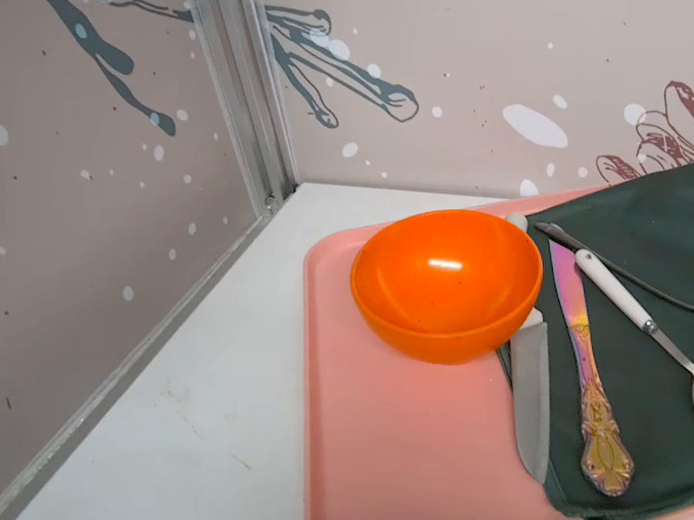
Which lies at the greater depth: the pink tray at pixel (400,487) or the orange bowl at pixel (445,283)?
the orange bowl
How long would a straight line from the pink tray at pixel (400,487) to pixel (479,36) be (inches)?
13.6 in
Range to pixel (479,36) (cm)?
43.3 cm
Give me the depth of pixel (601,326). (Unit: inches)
11.9 in
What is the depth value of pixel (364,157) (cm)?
53.7 cm
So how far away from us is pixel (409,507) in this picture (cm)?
25.4 cm
